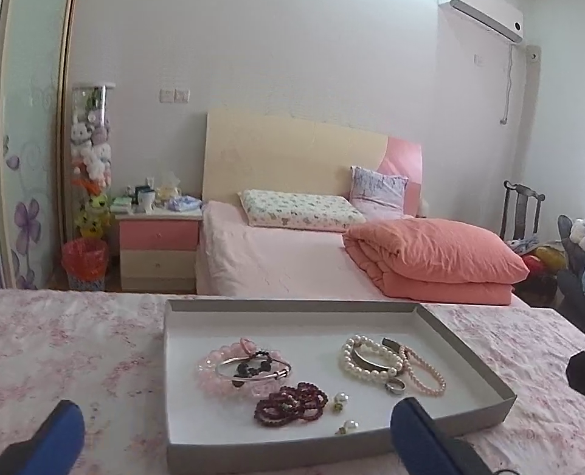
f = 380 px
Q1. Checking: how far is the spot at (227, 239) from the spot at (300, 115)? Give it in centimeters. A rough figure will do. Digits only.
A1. 109

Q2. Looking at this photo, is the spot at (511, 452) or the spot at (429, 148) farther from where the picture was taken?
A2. spot at (429, 148)

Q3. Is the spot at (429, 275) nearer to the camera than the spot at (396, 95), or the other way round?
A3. spot at (429, 275)

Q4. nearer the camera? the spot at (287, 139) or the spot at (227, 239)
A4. spot at (227, 239)

